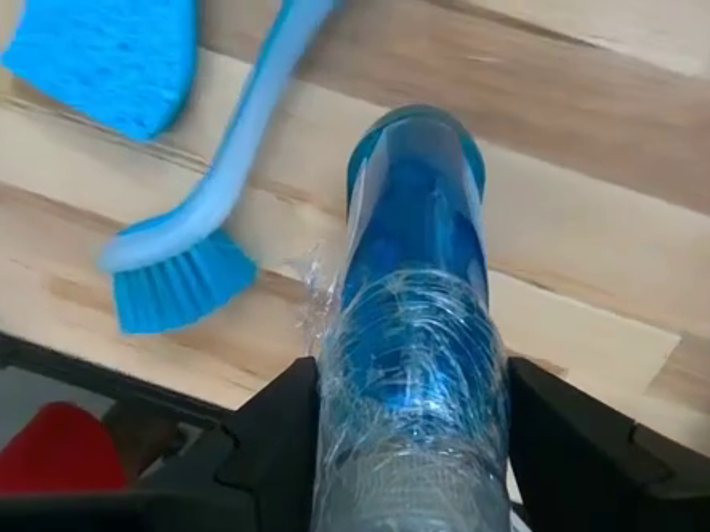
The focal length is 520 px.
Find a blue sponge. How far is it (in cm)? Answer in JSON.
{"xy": [100, 50], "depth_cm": 20.5}
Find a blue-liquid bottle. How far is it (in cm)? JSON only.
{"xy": [411, 502], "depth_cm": 7.2}
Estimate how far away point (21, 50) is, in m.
0.206
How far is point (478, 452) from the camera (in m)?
0.079
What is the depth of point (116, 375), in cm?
30.1
